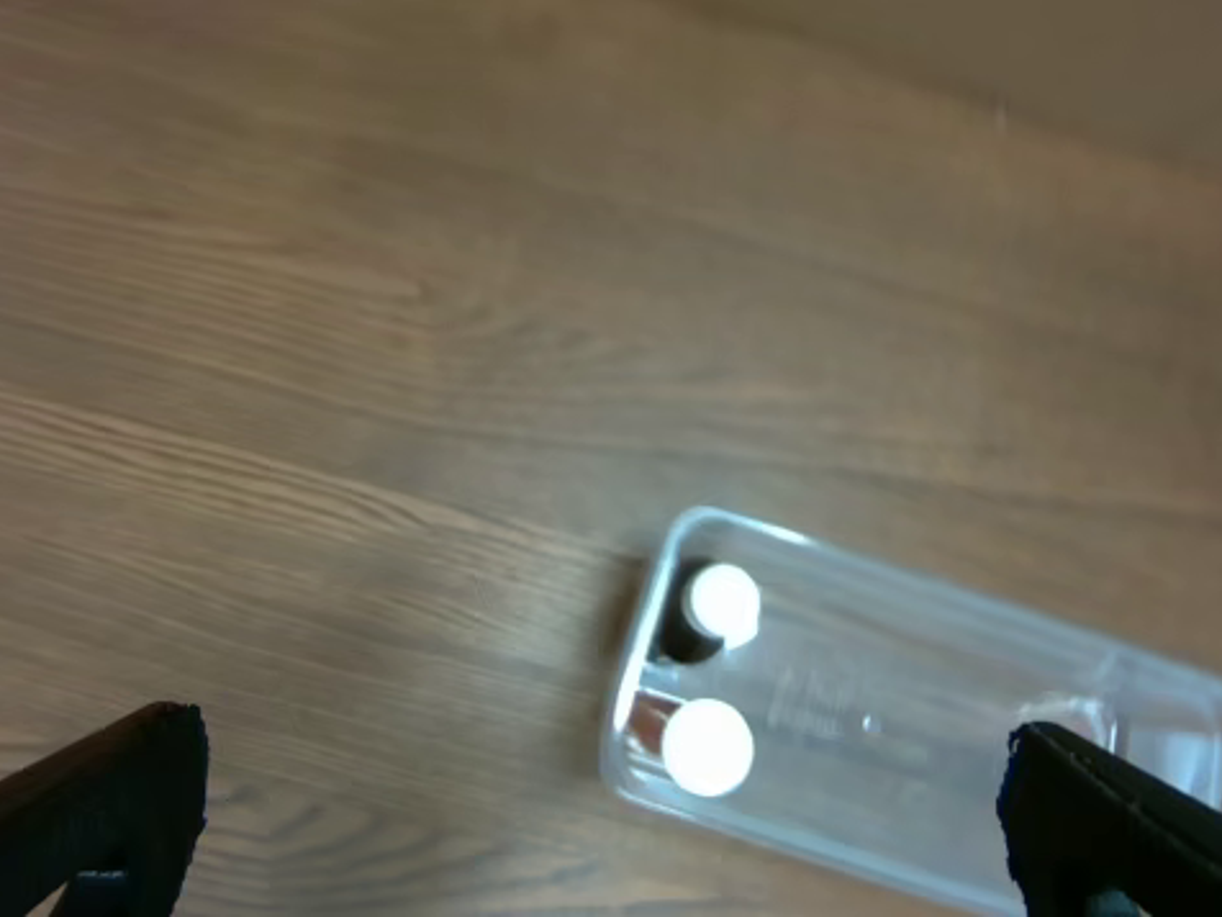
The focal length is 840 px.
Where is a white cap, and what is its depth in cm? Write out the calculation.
Location: (704, 735)
Opposite edges: (685, 704), (728, 791)
Span in pixels = √((728 − 685)² + (791 − 704)²) = 97 px
True span ≈ 3.6 cm
Distance = focal length × true span / span in pixels = 840 × 3.6 / 97 = 31.2 cm
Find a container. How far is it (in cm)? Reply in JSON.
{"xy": [886, 671], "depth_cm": 47.3}
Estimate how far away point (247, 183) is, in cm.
48.2
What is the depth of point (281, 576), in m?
0.435
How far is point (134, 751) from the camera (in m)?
0.082
